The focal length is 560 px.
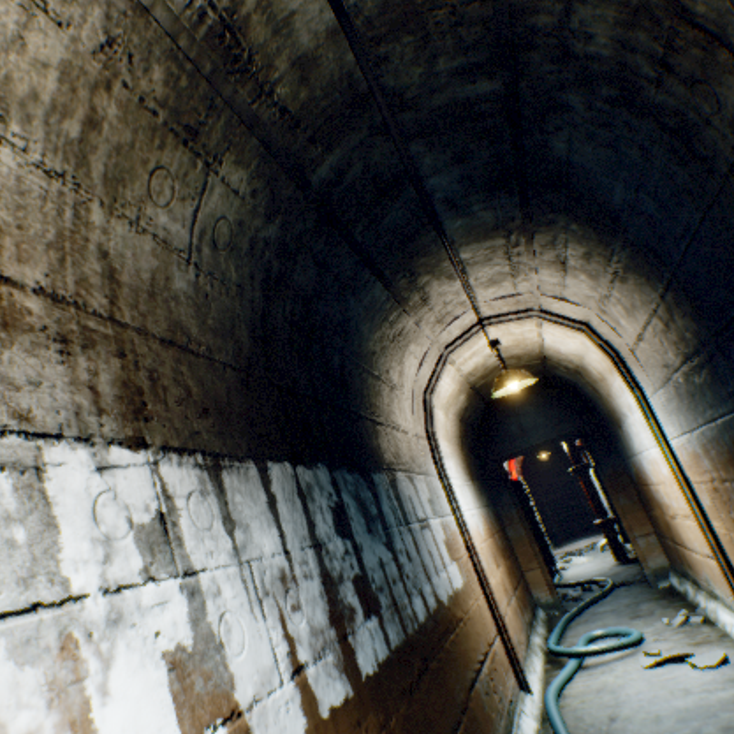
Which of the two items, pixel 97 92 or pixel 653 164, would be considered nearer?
pixel 97 92

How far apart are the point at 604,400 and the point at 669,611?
2.29 meters

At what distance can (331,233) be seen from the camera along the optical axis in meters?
2.69

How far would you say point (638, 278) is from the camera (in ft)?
10.7

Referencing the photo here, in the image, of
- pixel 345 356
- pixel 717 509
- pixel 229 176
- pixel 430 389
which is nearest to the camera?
pixel 229 176

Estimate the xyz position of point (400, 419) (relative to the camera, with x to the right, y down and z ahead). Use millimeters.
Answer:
(227, 412, 4217)

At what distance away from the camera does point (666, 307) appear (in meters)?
3.12

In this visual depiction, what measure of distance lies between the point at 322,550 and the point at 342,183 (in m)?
1.55

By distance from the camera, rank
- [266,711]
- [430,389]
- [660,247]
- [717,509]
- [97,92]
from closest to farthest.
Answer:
[266,711], [97,92], [660,247], [717,509], [430,389]

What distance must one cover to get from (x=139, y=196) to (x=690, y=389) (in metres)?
3.06

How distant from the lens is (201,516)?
1.44 meters

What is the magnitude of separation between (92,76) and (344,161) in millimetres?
1182

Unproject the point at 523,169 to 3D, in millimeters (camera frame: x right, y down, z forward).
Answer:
(710, -902, 2819)

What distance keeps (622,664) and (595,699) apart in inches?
30.0

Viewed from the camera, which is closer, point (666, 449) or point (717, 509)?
point (717, 509)

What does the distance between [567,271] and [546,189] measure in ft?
3.58

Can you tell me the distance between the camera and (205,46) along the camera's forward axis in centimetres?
166

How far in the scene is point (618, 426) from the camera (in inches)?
259

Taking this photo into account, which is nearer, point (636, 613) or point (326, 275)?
point (326, 275)

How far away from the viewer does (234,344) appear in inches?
79.7

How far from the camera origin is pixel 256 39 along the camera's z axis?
176cm

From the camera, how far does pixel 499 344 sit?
5.65 m

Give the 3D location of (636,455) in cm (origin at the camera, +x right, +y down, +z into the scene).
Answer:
(280, 97, 620)
